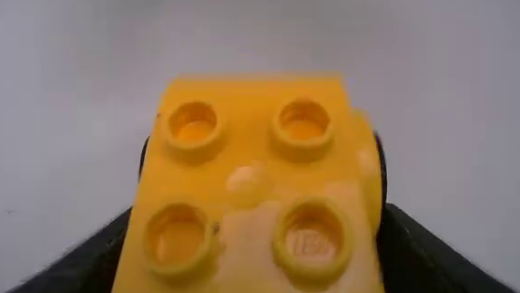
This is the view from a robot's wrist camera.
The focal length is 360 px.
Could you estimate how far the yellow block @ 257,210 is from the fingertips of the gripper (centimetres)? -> ~4.4 centimetres
